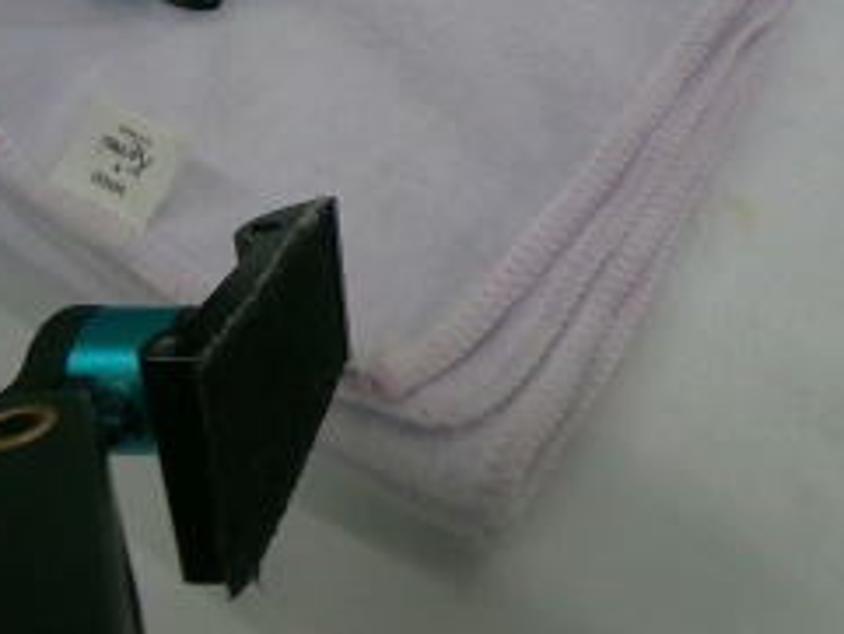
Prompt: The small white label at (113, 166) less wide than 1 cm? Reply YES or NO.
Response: NO

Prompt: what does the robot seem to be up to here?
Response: it looks like it's handling or folding a soft cloth.

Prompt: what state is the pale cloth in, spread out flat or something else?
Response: folded in layers

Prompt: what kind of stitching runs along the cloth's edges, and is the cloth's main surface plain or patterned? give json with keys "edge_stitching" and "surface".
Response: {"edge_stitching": "overlock-style stitching", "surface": "plain"}

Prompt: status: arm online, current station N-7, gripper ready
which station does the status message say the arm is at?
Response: the status message says it's at station N-7.

